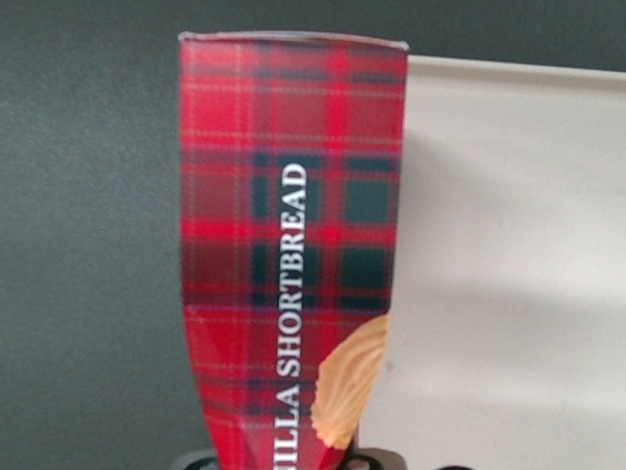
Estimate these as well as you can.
the spot at [30, 187] depth value (cm) = 23.0
the spot at [262, 288] z-depth (cm) = 9.1
the spot at [118, 198] depth (cm) = 23.1
